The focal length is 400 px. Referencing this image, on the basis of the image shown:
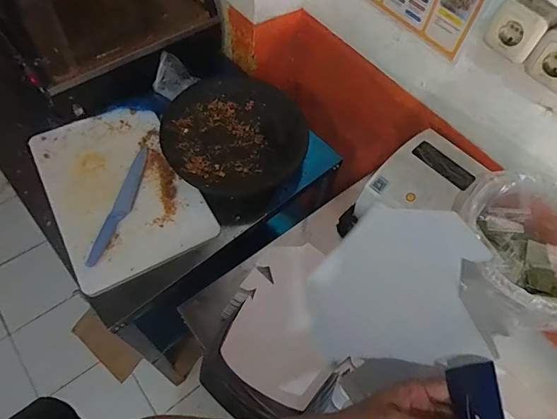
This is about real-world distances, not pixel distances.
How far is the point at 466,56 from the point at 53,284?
5.053ft

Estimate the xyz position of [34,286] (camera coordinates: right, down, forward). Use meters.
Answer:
(-0.927, 0.291, 1.517)

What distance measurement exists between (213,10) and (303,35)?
24.9cm

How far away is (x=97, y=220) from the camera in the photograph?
844mm

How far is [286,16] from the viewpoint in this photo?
40.60 inches

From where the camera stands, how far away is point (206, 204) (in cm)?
89.9

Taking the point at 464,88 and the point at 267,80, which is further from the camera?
the point at 267,80

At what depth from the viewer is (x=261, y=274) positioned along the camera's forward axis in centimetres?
80.0

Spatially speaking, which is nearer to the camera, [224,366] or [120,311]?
[224,366]

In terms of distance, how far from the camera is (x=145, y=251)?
0.83 metres

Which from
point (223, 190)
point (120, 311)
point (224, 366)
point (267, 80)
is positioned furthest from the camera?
point (267, 80)

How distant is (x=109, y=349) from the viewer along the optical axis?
1224 mm

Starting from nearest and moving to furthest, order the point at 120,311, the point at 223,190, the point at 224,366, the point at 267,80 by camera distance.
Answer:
the point at 224,366
the point at 120,311
the point at 223,190
the point at 267,80

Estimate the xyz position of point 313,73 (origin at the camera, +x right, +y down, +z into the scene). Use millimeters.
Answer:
(104, -405, 1189)

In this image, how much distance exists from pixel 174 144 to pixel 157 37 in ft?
1.05

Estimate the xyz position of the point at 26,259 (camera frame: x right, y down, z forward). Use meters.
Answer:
(-1.001, 0.198, 1.588)

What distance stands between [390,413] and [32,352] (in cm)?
152.6

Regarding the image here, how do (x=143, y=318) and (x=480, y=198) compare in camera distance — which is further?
(x=143, y=318)

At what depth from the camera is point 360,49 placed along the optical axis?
0.99m

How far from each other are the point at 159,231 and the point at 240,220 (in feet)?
0.58

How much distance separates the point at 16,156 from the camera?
35.83 inches

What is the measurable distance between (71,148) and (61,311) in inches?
32.98

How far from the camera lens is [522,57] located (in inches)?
25.01
